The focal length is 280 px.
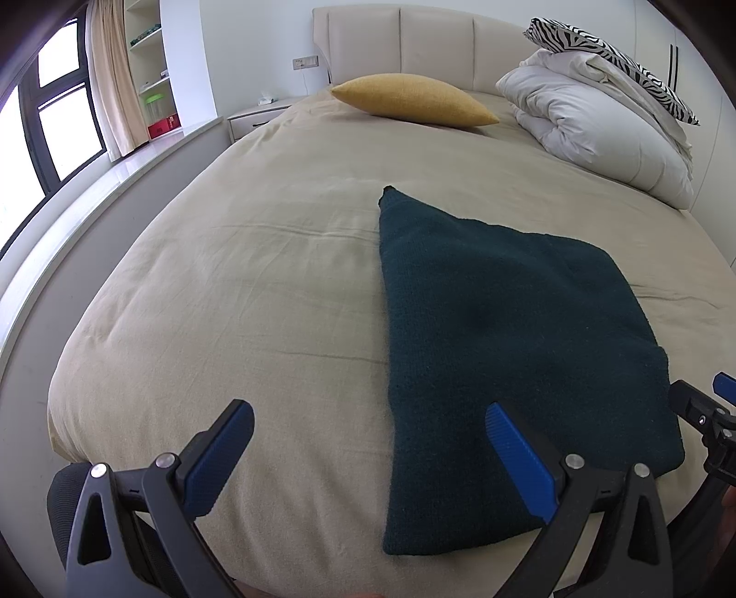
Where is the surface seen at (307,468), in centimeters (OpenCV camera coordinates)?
(-3.4, 8.6, 14.0)

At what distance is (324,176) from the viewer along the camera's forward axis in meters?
0.37

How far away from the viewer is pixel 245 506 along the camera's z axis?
0.12 m

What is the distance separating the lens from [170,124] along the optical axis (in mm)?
1255

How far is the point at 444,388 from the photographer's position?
0.14 metres

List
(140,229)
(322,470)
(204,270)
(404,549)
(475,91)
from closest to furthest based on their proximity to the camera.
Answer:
(404,549) → (322,470) → (204,270) → (140,229) → (475,91)

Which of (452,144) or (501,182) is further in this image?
(452,144)

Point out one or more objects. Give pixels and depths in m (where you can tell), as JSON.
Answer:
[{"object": "folded white duvet", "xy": [598, 124]}, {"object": "window ledge", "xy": [92, 193]}, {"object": "yellow pillow", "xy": [414, 101], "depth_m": 0.503}, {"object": "beige bed", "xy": [253, 285], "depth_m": 0.228}, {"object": "dark green knit garment", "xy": [506, 341], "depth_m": 0.152}, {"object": "zebra-print pillow", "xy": [612, 55]}]

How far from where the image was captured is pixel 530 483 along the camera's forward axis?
6.6 cm

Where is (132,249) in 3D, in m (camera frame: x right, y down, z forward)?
(-0.338, -0.095, 0.290)

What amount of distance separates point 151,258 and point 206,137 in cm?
142.9

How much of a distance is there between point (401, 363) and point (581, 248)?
22.8 cm

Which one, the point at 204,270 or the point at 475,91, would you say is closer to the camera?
the point at 204,270

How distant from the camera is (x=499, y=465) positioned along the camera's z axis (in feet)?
0.36

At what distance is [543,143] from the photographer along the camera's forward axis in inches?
21.74

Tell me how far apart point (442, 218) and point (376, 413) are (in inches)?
6.55

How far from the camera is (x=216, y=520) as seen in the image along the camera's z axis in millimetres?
114

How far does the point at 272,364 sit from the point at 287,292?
0.07m
